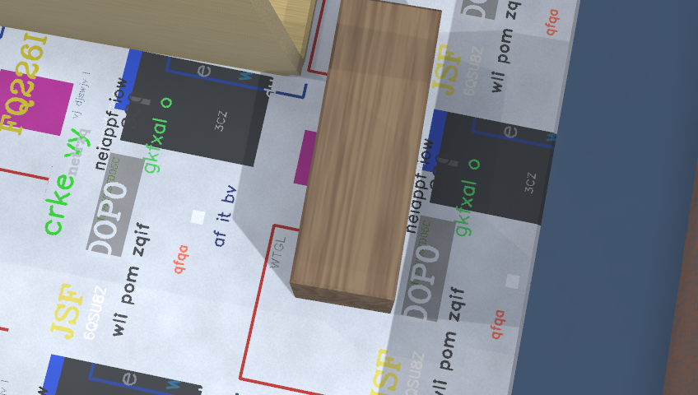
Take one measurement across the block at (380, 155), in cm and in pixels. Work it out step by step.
Real size ≈ 4.6 cm
Opposite edges: (314, 145), (417, 162)
Size in pixels = √((417 - 314)² + (162 - 145)²) = 104 px
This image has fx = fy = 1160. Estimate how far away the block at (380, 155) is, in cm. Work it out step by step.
Depth = focal length × real size / size in pixels = 1160 × 4.6 / 104 = 51.3 cm
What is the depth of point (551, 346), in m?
1.247
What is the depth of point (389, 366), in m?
0.551
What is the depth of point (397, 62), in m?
0.521
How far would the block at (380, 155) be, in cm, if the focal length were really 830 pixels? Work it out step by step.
Depth = focal length × real size / size in pixels = 830 × 4.6 / 104 = 36.7 cm
